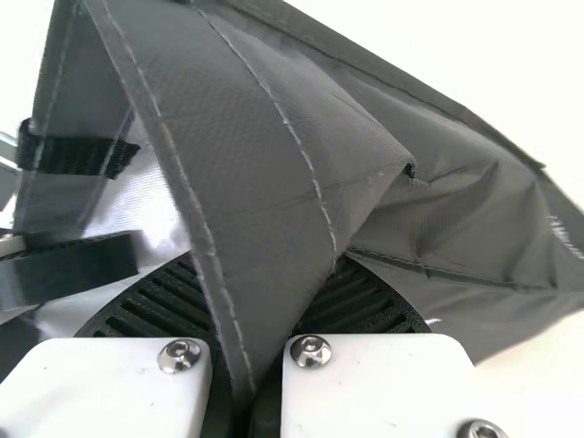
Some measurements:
**depth from camera for point (554, 18)
Give it in cm. Roughly is fine. Reply in plain English.**
35 cm.

**So is point (570, 99) further from the camera than 90 cm, would you say? (yes/no)**
no

**which one is more distant point (516, 15) or point (511, 71)
Reply in plain English.**
My answer is point (511, 71).

**Where along the depth axis is point (547, 43), counting from the camera in cm? Roughly is fine. Reply in plain English.**
It's roughly 37 cm from the lens.

**Depth to point (558, 391), please. Give it in cm. Roughly is fine. Reply in plain English.**
It's roughly 37 cm from the lens.

**Now find how far point (516, 15) is from point (558, 391). Give it in cm. Roughly is fine. Reply in plain English.**
approx 39 cm

